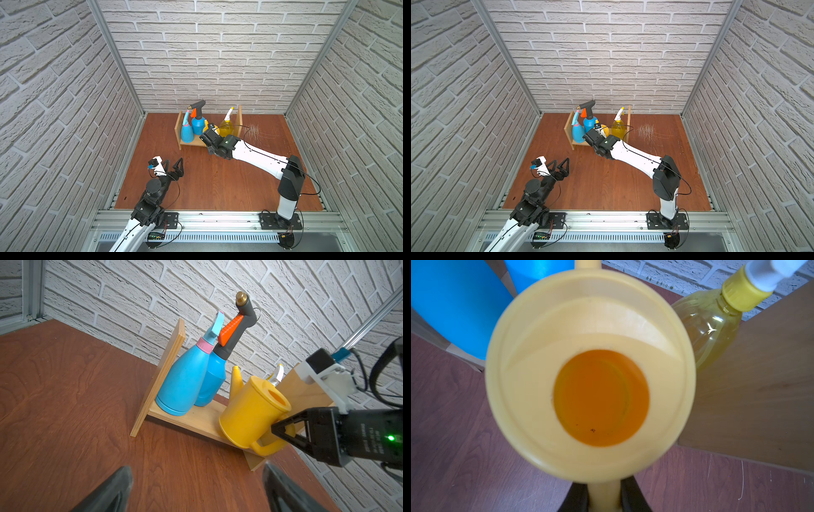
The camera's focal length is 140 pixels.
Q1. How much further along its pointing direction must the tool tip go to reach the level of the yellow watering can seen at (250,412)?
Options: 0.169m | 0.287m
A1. 0.169m

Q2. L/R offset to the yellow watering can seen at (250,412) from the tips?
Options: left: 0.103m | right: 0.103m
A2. right: 0.103m

